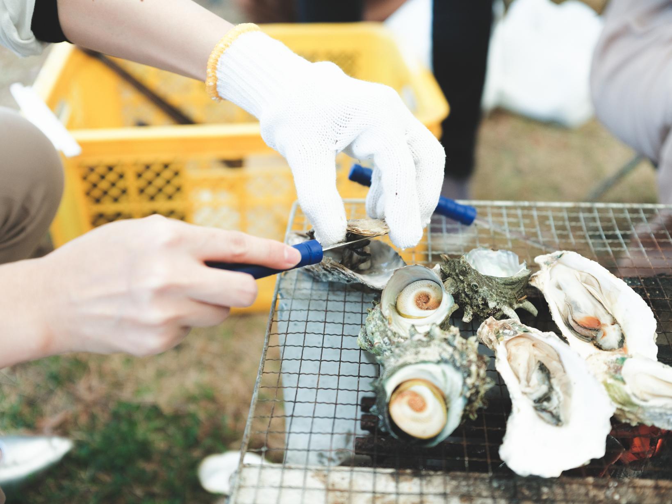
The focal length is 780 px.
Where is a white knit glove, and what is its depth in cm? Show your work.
Position in the image: (331, 130)
Edges: (220, 43), (430, 214)
Apparent size = sqrt((430 - 220)^2 + (214 - 43)^2) = 271 px
Physical size ≈ 19.8 cm
Distance = focal length * physical size / apparent size = 780 * 19.8 / 271 = 57.0 cm
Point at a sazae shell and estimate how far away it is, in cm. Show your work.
Position in the image: (430, 385)
Edges: (386, 431), (474, 338)
Apparent size = sqrt((474 - 386)^2 + (431 - 338)^2) = 128 px
Physical size ≈ 7.8 cm
Distance = focal length * physical size / apparent size = 780 * 7.8 / 128 = 47.5 cm
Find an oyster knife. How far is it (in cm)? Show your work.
Position in the image: (302, 247)
Edges: (207, 265), (370, 239)
Apparent size = sqrt((370 - 207)^2 + (265 - 239)^2) = 165 px
Physical size ≈ 10.9 cm
Distance = focal length * physical size / apparent size = 780 * 10.9 / 165 = 51.5 cm
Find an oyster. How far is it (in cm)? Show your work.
Position in the image: (547, 400)
Edges: (512, 320), (575, 466)
Apparent size = sqrt((575 - 512)^2 + (466 - 320)^2) = 159 px
Physical size ≈ 9.8 cm
Distance = focal length * physical size / apparent size = 780 * 9.8 / 159 = 48.1 cm
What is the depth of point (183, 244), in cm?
44.9
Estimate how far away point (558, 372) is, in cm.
50.2
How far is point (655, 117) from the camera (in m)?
0.819
